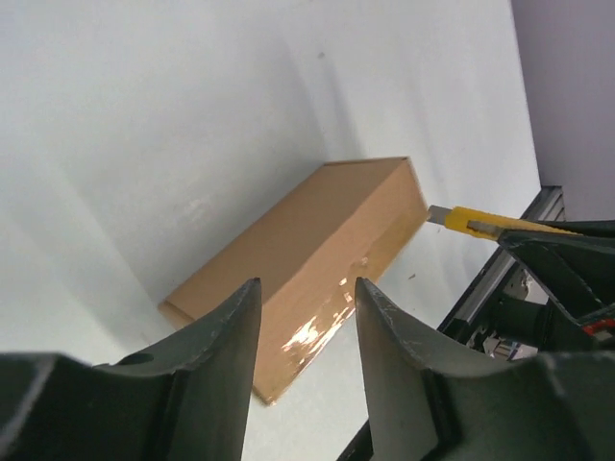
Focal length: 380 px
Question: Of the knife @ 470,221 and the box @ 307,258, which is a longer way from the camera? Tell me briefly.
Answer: Looks like the knife.

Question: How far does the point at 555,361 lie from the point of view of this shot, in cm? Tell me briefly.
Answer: Approximately 3.4 cm.

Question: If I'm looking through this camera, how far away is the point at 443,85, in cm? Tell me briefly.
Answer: Depth: 44.1 cm.

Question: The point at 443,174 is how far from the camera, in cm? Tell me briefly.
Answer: Estimated at 45.5 cm.

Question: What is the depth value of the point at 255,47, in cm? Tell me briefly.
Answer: About 27.9 cm from the camera.

